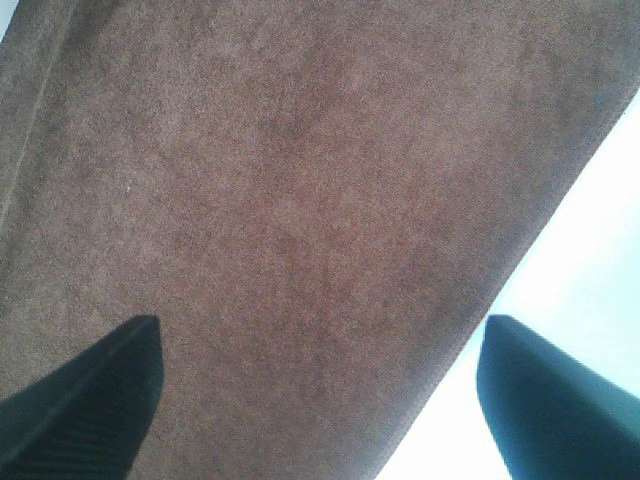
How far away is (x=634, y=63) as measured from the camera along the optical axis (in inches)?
8.81

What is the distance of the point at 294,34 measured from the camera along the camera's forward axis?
26.7 centimetres

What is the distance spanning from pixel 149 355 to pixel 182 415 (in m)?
0.193

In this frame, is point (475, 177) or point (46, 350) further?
point (46, 350)

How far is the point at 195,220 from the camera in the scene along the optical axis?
283 millimetres

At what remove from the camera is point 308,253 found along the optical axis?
0.265 meters

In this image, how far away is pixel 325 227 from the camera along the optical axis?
26.3 centimetres

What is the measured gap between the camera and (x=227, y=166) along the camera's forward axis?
27.8cm

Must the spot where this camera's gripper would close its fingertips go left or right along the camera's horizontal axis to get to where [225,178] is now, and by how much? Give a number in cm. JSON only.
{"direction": "left", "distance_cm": 5.3}

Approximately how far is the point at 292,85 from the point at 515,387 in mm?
205

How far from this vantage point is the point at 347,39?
259 millimetres

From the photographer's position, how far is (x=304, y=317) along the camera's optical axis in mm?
264

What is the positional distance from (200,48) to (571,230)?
0.215 m

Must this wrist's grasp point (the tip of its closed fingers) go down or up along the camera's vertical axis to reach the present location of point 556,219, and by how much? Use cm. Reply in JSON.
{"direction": "up", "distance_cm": 3.3}

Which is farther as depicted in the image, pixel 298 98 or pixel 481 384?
pixel 298 98

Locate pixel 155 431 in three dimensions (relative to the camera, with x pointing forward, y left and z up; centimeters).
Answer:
(28.9, 9.4, -11.9)

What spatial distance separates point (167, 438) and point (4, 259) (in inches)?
5.98

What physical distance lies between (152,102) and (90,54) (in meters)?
0.051

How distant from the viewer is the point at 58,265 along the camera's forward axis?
0.304 metres

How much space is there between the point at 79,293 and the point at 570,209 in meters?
0.271

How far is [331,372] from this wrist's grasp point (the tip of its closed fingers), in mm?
148

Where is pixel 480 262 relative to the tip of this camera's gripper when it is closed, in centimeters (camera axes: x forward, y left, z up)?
(12.1, -7.7, 1.2)

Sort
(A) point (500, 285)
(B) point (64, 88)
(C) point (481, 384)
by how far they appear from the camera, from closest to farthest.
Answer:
(C) point (481, 384) → (A) point (500, 285) → (B) point (64, 88)

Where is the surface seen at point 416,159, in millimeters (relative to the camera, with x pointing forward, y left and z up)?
(250, -48, 32)

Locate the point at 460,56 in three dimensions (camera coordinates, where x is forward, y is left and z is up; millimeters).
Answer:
(244, -68, 81)

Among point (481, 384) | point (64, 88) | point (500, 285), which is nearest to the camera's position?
point (481, 384)

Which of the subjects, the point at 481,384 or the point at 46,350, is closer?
the point at 481,384
